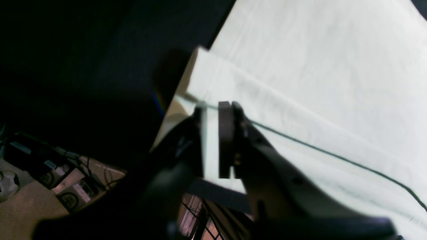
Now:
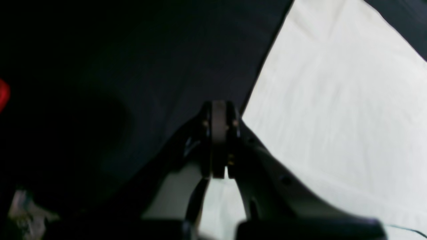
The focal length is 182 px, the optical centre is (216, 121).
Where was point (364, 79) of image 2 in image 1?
[369, 20]
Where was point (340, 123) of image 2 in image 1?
[338, 61]
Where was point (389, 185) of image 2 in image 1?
[380, 135]
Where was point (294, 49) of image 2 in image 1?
out of view
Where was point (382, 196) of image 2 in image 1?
[371, 145]
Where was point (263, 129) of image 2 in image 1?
[251, 53]
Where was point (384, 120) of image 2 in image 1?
[384, 67]
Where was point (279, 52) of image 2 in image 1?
out of view
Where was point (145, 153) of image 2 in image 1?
[98, 59]
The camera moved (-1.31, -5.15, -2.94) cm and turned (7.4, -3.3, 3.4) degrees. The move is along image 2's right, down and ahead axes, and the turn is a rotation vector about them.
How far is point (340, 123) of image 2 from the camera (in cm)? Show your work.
Match in image 1: (338, 61)
Lens distortion: small
Without the rotation = (338, 61) rotated by (-7.4, 3.3, -3.4) degrees = (346, 77)
Disparity in y = 77 - 123 = -46 px
Pixels from centre = 77 - 121 = -44 px
Depth = (focal length · move down - pixels from centre · move ahead) / disparity = (182 · (-5.15) - (-44) · (-2.94)) / (-46) = (-937.3 - 129.36) / (-46) = -1066.66 / (-46) = 23.2 cm
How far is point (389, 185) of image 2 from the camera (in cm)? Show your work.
Match in image 1: (380, 135)
Lens distortion: small
Without the rotation = (380, 135) rotated by (-7.4, 3.3, -3.4) degrees = (404, 150)
Disparity in y = 150 - 185 = -35 px
Pixels from centre = 150 - 121 = 29 px
Depth = (focal length · move down - pixels from centre · move ahead) / disparity = (182 · (-5.15) - 29 · (-2.94)) / (-35) = (-937.3 - (-85.26)) / (-35) = -852.04 / (-35) = 24.3 cm
